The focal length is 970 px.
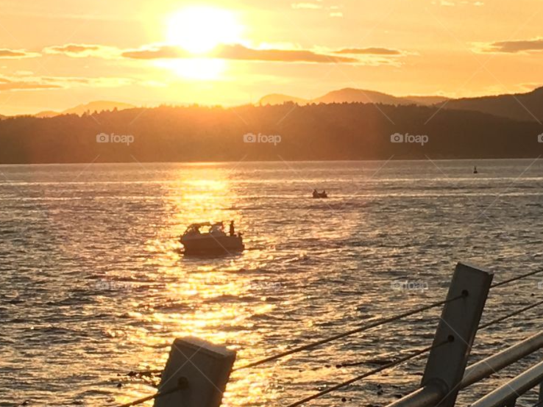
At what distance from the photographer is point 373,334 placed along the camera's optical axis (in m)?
44.8

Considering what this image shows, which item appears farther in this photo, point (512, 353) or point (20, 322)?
point (20, 322)

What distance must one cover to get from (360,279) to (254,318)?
17.2 m

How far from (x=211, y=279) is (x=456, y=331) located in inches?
2601

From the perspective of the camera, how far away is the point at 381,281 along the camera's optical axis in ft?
217

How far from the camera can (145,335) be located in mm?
46787

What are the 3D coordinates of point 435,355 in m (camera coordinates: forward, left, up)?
(3.83, -0.64, -0.60)

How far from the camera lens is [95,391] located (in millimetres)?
35408

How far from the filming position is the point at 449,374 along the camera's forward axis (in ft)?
12.4

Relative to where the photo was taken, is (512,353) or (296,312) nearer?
(512,353)

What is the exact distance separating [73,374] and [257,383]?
7692mm

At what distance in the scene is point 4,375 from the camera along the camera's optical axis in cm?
3903

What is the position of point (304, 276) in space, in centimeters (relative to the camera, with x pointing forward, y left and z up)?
(6895, -237, -520)

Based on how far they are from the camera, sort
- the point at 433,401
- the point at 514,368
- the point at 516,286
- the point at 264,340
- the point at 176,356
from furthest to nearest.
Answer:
the point at 516,286 → the point at 264,340 → the point at 514,368 → the point at 433,401 → the point at 176,356

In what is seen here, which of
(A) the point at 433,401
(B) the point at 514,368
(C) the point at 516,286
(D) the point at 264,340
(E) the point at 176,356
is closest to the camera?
(E) the point at 176,356

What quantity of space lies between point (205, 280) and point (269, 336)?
78.2ft

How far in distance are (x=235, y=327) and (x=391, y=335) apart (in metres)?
8.78

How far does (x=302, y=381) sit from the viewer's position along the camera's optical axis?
119 ft

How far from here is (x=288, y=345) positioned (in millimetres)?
42950

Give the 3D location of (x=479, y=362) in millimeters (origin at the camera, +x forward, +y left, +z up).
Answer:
(4159, -884, -678)

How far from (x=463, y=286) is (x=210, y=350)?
181 cm

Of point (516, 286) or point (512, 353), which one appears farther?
point (516, 286)

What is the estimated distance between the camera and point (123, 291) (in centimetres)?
6366
